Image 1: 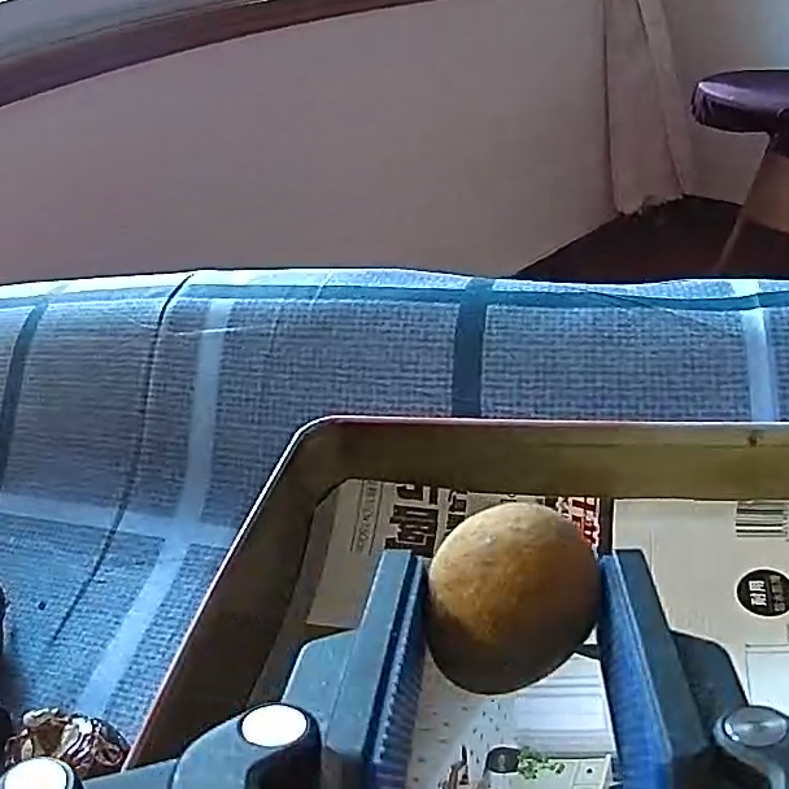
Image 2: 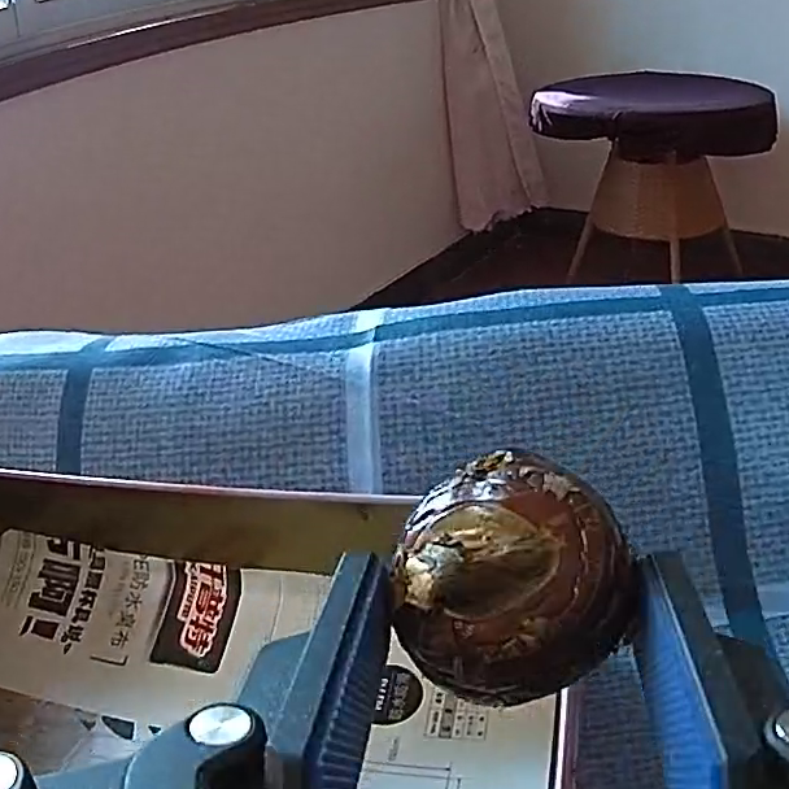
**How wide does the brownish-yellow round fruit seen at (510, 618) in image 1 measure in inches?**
~1.0 inches

